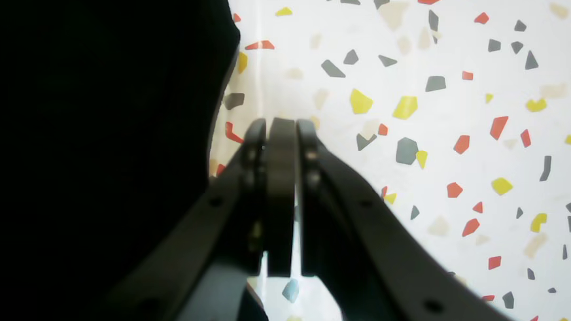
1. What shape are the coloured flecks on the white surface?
Irregular, angular chips
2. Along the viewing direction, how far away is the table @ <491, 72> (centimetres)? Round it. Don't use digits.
Twenty centimetres.
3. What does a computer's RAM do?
It temporarily holds the data and programs the computer is using.
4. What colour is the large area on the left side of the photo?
It is black.
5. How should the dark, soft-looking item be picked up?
Pinch an edge and lift gently.
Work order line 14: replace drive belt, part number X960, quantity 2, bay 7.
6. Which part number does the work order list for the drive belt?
X960
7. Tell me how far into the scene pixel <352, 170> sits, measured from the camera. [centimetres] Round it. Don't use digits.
Ten centimetres.
